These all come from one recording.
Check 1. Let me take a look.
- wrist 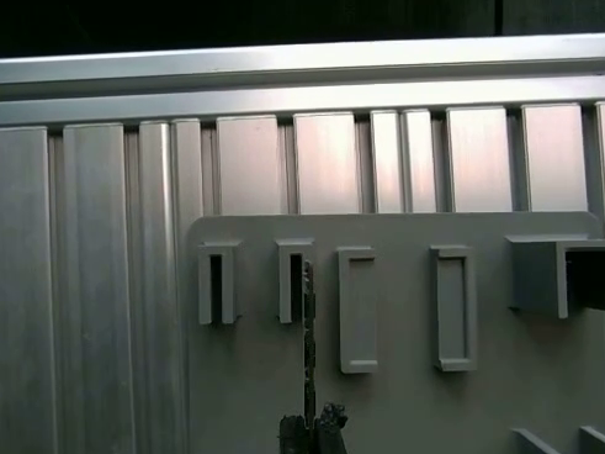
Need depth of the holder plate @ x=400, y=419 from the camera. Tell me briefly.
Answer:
24.1 cm or so.
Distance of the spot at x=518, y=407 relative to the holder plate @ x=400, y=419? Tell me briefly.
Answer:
Roughly 5.9 cm in a straight line.
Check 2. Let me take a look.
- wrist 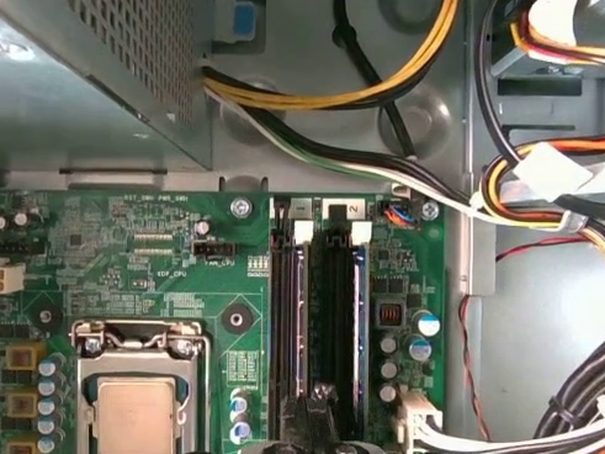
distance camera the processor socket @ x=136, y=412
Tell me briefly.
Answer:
Close to 18.1 cm.
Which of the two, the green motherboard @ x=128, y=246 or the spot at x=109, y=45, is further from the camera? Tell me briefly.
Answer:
Farther: the green motherboard @ x=128, y=246
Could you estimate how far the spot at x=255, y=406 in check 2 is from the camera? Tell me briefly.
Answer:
Its depth is about 18.7 cm.
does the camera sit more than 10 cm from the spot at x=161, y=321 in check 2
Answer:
yes
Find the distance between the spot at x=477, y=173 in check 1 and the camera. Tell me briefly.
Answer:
About 25.4 cm.
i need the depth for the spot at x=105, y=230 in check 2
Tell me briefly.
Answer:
Approximately 18.7 cm.
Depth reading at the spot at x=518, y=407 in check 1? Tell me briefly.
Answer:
It's 24.5 cm away.
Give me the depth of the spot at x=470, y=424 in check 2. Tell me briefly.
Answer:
Approximately 19.7 cm.
